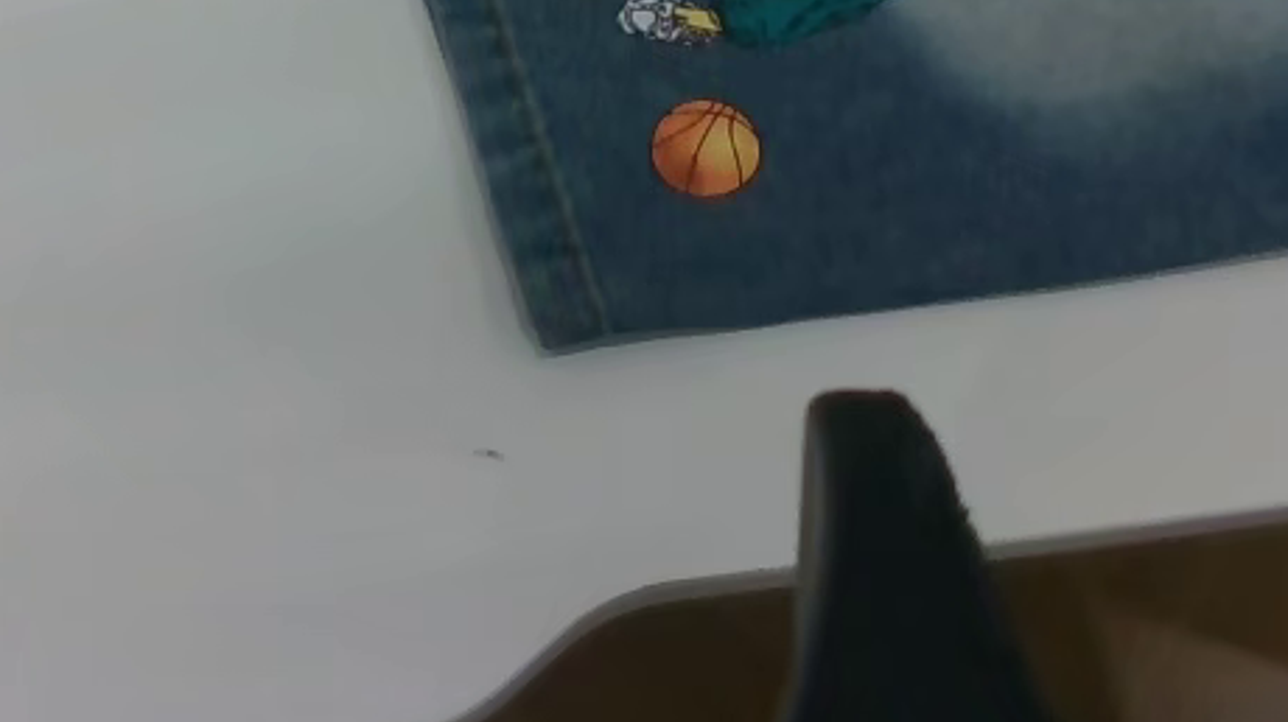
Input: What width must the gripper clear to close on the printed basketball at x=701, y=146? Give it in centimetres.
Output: ~2.6 cm
